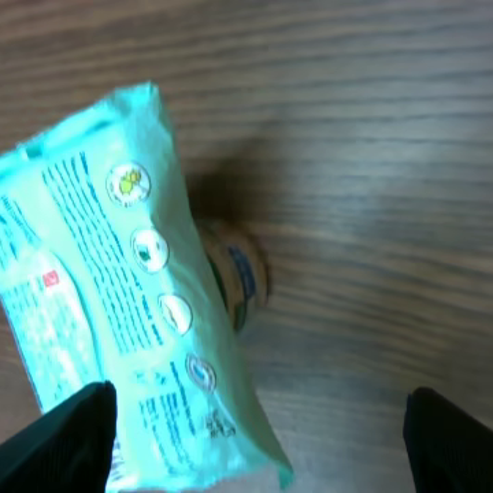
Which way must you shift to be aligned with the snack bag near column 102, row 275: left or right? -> Going by the photo, left.
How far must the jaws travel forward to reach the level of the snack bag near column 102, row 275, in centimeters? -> Approximately 4.2 centimeters.
